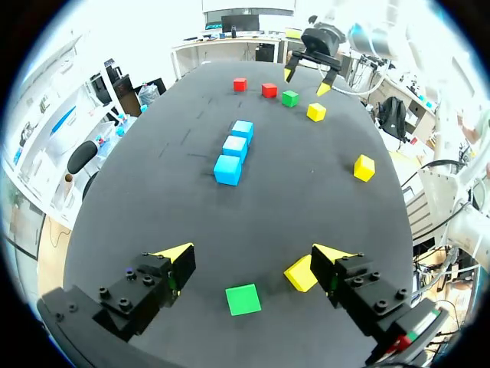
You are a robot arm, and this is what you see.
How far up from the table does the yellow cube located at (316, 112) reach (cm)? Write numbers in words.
three centimetres
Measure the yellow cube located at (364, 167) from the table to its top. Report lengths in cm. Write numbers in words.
three centimetres
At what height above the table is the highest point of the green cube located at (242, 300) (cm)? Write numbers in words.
three centimetres
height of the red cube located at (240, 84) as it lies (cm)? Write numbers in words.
three centimetres
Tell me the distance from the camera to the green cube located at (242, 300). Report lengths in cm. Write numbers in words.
thirteen centimetres
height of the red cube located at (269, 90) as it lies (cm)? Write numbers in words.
three centimetres
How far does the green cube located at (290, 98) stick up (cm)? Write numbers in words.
three centimetres
